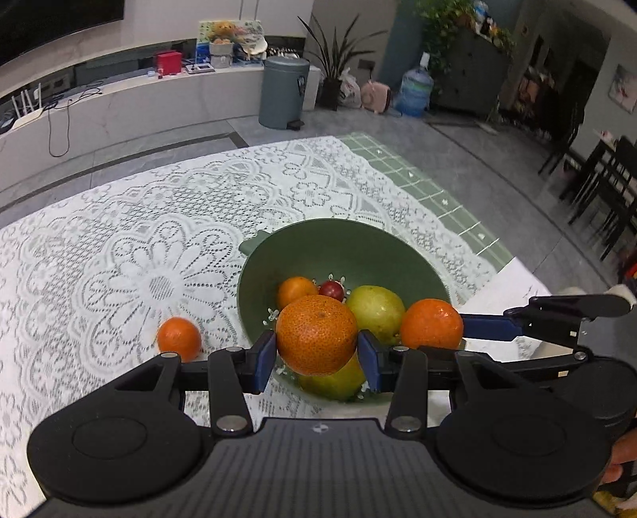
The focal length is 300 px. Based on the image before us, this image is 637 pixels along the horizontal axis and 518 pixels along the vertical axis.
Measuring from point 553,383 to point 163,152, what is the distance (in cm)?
155.1

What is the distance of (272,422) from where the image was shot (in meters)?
0.061

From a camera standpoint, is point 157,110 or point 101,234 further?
point 157,110

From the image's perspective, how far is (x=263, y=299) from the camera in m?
0.285

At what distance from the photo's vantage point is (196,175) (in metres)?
0.461

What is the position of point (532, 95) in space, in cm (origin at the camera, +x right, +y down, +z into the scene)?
(339.0, -271.3, 323.2)

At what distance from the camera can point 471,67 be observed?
6.941 feet

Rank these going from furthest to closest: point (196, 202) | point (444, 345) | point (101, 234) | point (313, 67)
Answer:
point (313, 67) > point (196, 202) > point (101, 234) > point (444, 345)

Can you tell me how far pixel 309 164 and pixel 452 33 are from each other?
96.91 inches

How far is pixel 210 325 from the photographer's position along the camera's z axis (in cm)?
29.4

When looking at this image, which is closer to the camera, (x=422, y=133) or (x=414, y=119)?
(x=422, y=133)

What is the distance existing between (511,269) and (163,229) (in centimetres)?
56.5

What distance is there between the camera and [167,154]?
121.9cm

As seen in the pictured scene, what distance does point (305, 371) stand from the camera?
143 mm

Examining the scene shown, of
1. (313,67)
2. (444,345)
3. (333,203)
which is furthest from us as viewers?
(313,67)

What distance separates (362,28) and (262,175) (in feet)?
6.775

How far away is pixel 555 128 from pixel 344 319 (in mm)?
5514

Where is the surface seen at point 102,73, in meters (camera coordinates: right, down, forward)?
(-1.251, -1.110, 1.086)

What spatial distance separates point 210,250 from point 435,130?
2.295 metres

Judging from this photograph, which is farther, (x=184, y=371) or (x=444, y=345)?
(x=444, y=345)

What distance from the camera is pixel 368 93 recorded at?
1968mm

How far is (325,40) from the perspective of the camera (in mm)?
1574

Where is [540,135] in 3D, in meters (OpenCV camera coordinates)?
(3.656, -2.164, 3.568)
